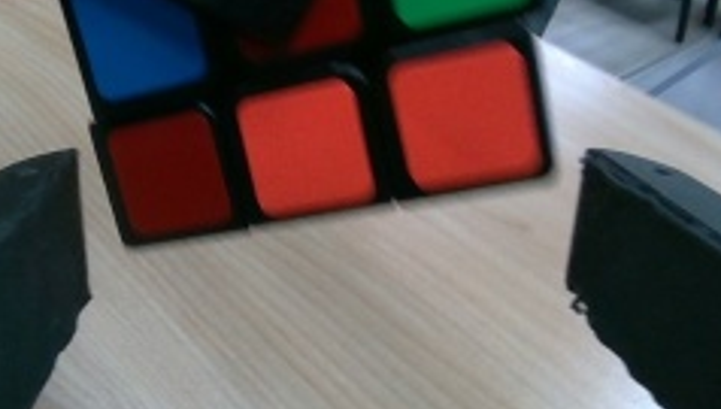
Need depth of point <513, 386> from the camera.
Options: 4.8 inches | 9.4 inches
9.4 inches
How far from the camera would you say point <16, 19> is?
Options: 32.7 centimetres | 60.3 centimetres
32.7 centimetres
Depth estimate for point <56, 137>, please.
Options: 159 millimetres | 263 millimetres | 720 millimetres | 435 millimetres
263 millimetres
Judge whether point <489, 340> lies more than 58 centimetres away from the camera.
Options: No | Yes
No
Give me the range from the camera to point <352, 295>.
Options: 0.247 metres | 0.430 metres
0.247 metres
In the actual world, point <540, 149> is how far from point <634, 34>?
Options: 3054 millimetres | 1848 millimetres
3054 millimetres
